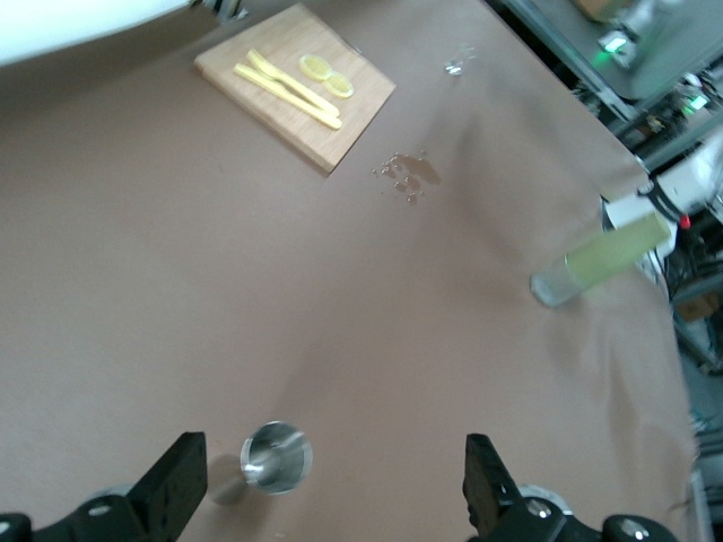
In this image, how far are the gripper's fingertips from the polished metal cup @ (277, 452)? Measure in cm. 18.3
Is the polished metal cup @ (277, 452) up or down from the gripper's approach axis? down
